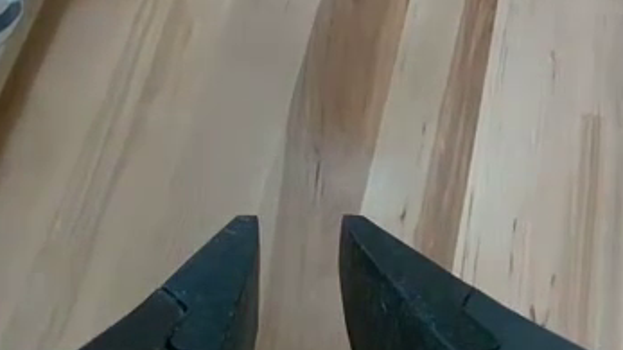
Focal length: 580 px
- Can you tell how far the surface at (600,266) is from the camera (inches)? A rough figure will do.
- 11 in
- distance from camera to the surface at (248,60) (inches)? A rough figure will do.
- 11 in
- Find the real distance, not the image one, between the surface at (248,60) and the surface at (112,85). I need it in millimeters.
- 68 mm
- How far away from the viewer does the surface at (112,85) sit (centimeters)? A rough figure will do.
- 27 cm
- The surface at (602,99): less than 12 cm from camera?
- no
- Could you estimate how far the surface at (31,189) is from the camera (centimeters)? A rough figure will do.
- 25 cm
